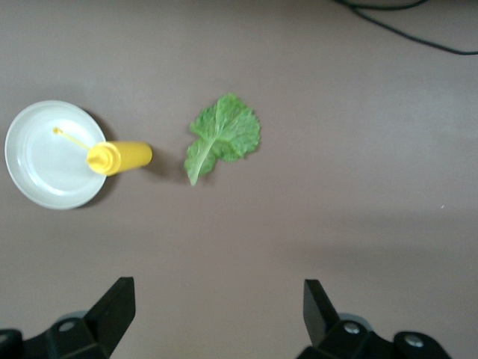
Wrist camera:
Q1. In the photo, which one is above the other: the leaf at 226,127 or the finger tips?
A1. the leaf at 226,127

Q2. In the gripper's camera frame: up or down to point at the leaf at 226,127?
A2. up

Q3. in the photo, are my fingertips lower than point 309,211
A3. yes

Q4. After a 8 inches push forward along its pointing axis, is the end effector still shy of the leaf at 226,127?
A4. yes

